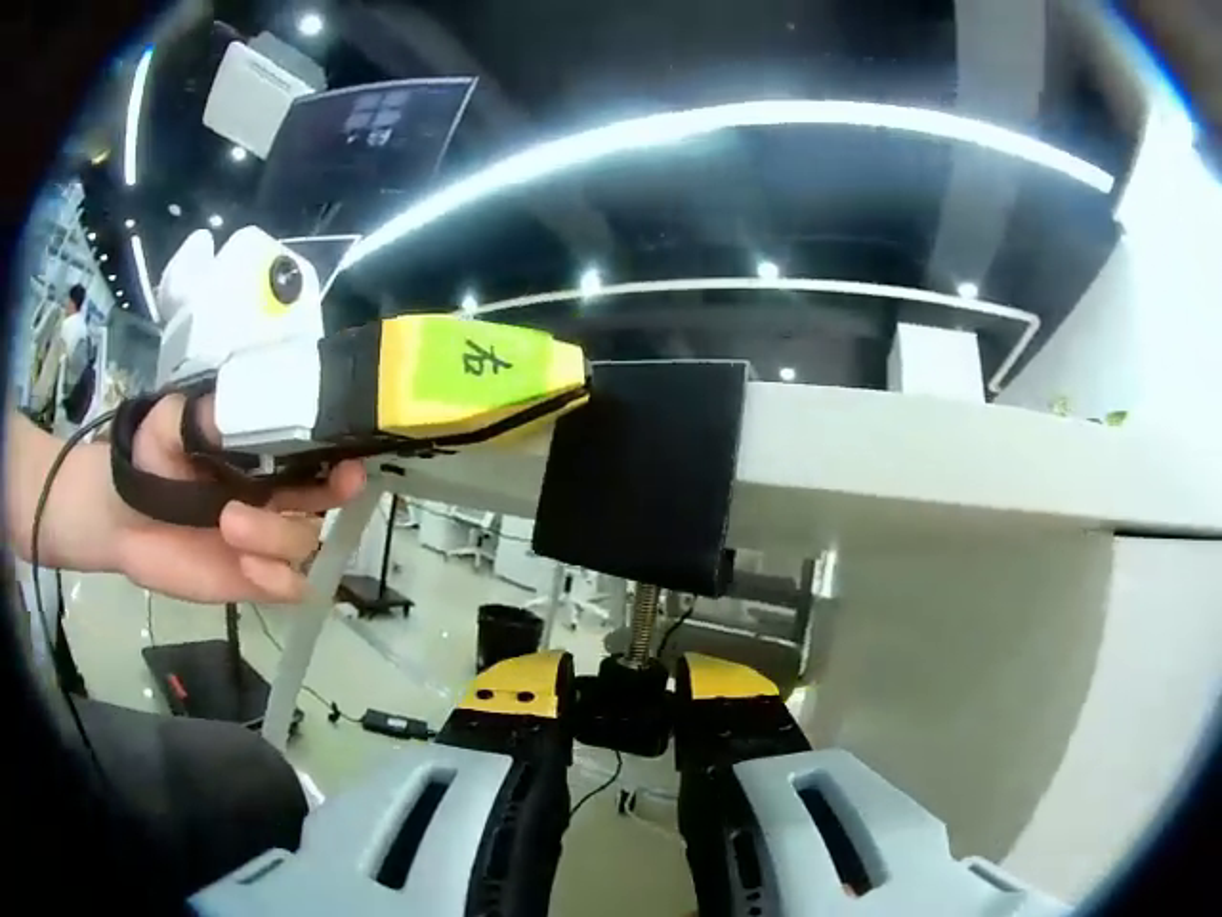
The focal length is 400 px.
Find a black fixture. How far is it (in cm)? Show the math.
Position in the image: (642, 476)
Edge pixels: (631, 580), (646, 361)
Size in the image = sqrt((646 - 631)**2 + (580 - 361)**2) = 220 px
Physical size ~ 5.2 cm
Distance = focal length * physical size / size in the image = 400 * 5.2 / 220 = 9.5 cm
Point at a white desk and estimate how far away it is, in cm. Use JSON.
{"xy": [917, 447], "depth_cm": 7.0}
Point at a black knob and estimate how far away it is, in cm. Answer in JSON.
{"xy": [627, 705], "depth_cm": 9.0}
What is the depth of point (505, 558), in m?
2.847
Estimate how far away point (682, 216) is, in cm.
255.7
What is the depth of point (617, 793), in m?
0.750
